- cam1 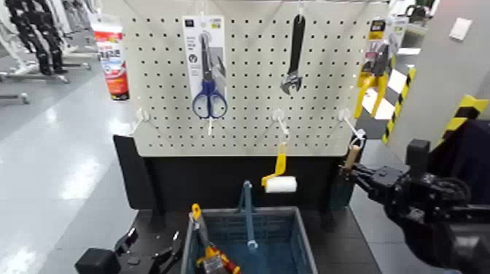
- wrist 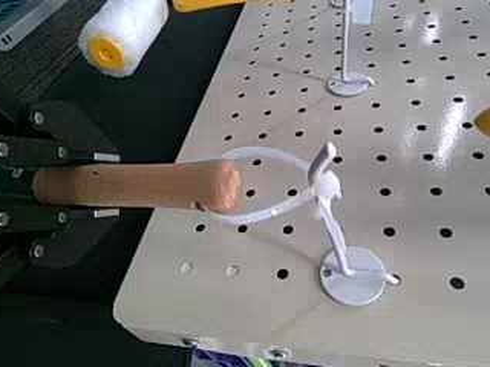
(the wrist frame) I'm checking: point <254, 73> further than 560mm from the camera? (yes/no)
no

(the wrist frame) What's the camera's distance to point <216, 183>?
about 103mm

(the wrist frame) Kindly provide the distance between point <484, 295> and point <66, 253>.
about 182mm

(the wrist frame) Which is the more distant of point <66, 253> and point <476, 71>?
point <476, 71>

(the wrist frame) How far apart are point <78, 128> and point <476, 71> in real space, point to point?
about 287mm

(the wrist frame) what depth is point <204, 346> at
about 183mm

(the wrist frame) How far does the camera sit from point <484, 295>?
about 152mm

